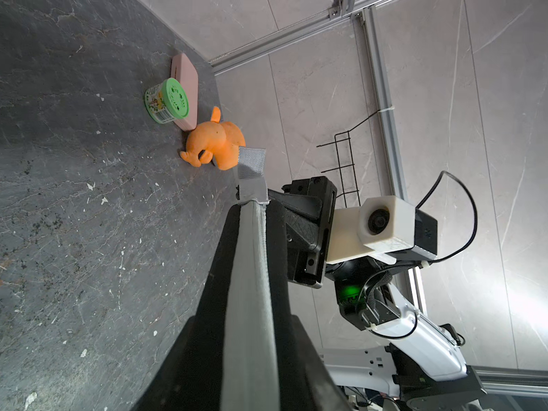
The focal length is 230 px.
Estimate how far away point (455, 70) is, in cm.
60.8
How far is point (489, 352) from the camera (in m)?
0.654
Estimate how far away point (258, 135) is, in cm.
80.9
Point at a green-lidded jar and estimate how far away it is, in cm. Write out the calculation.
Position in the image: (165, 99)
Edges: (148, 112), (185, 93)
Size in the image = √((185 − 148)² + (112 − 93)²) = 42 px
Physical size ≈ 8.0 cm
Distance from the camera = focal length × physical size / size in the image = 230 × 8.0 / 42 = 43.8 cm
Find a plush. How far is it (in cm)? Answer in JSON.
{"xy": [217, 138], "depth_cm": 55.9}
